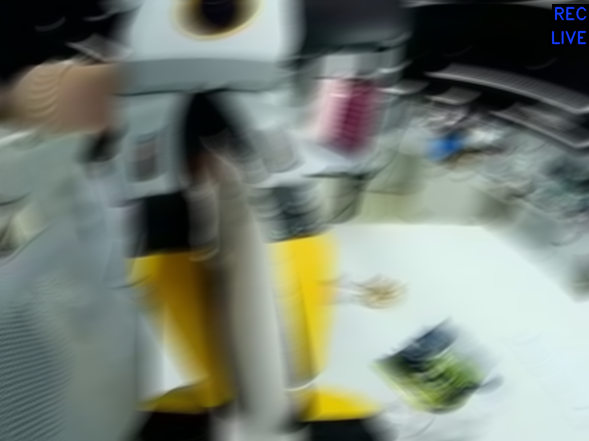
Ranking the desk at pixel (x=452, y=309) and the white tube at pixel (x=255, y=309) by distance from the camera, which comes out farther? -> the desk
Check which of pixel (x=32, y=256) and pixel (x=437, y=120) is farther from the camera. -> pixel (x=437, y=120)
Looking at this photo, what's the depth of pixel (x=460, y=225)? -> 88.4 cm
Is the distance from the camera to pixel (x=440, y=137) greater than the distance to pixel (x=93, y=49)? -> no
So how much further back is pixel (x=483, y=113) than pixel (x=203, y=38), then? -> 440.2 cm
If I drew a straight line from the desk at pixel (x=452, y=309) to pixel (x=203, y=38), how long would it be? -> 52.4 cm
